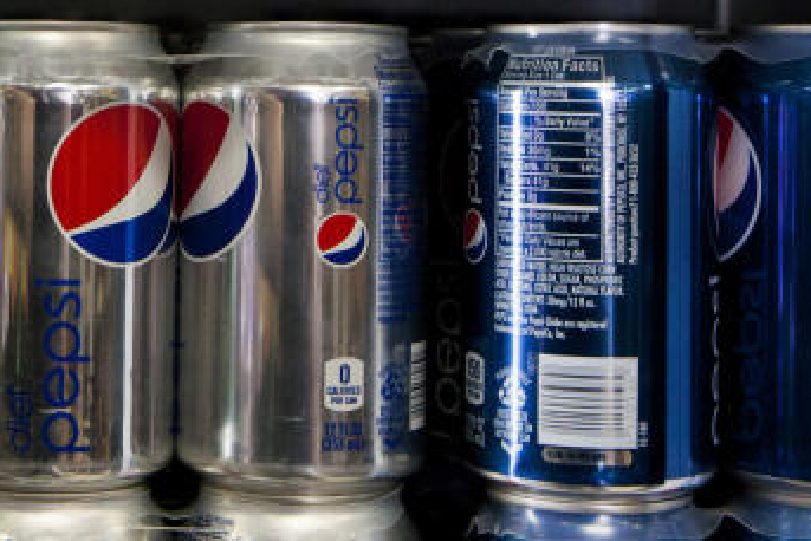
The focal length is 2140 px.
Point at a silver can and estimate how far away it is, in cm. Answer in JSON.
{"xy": [301, 256], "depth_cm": 55.7}
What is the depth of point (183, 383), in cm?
56.7
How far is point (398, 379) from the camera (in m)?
0.56
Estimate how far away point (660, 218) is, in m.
0.55
